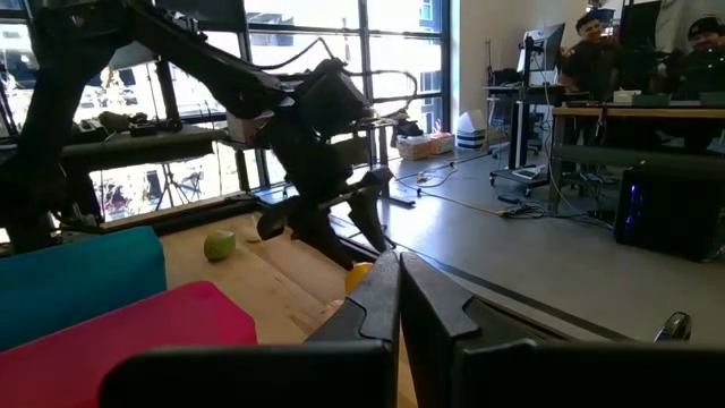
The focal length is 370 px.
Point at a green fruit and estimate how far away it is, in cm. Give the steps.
Position in the image: (220, 244)
Edge pixels: (219, 231), (219, 260)
Size in pixels = 260 - 231 = 29 px
Real size ≈ 4.4 cm
Depth = focal length * real size / size in pixels = 370 * 4.4 / 29 = 56.1 cm
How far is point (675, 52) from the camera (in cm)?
248.4
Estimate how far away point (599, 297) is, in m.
1.86
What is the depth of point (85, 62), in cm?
46.6
